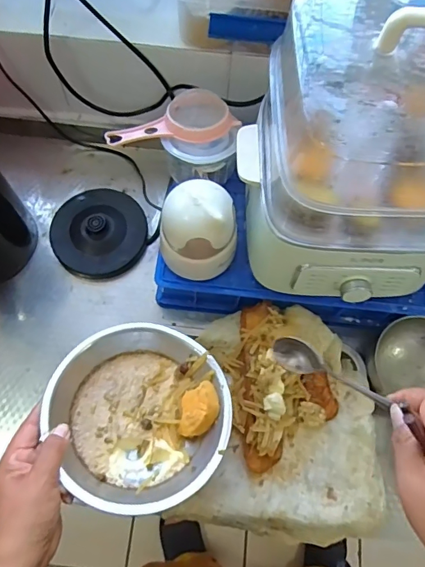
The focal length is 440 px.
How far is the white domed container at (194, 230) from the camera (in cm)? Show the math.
Endpoints: (198, 179), (198, 281)
Physical size: about 12.1 cm
Size in pixels = 281 - 179 = 102 px
Distance from the camera = focal length * physical size / size in pixels = 440 * 12.1 / 102 = 52.2 cm
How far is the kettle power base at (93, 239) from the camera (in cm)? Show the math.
Endpoints: (49, 234), (148, 234)
Physical size: about 14.9 cm
Size in pixels = 148 - 49 = 99 px
Distance from the camera = focal length * physical size / size in pixels = 440 * 14.9 / 99 = 66.2 cm
